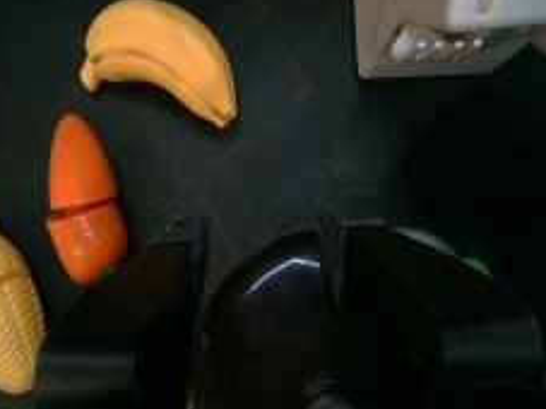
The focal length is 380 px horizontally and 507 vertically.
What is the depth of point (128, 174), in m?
0.21
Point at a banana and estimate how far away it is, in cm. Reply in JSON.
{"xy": [162, 44], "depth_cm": 18.9}
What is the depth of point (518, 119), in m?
0.20
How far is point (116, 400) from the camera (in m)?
0.07
